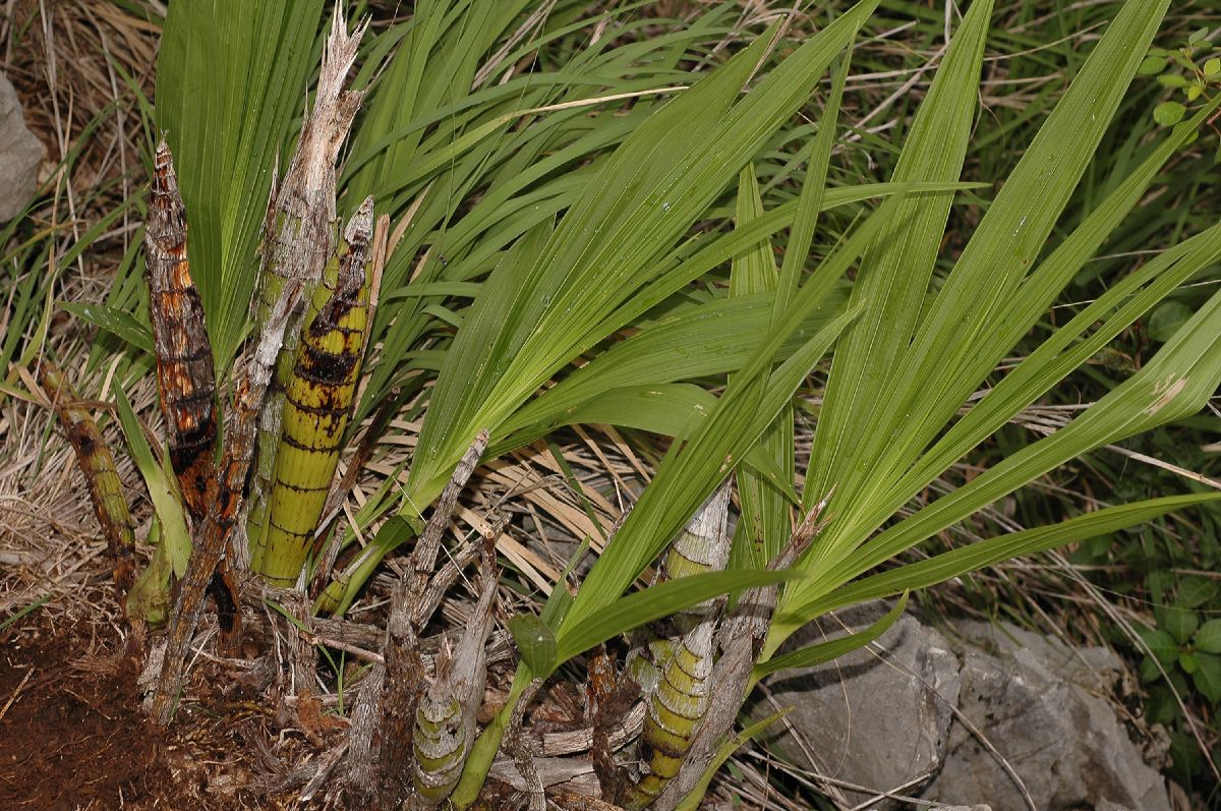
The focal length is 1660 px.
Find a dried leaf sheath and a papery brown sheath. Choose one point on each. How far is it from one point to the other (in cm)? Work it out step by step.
Dried leaf sheath: at (301, 243), depth ≈ 64.3 cm
Papery brown sheath: at (184, 361), depth ≈ 65.9 cm
Difference across the image ≈ 6.7 cm
Depth difference = 65.9 − 64.3 = 1.6 cm
Total distance = √(difference across the image² + depth difference²) = √(6.7² + 1.6²) = 6.9 cm
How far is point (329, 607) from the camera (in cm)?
71.5
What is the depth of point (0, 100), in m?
0.813
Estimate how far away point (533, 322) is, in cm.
65.8
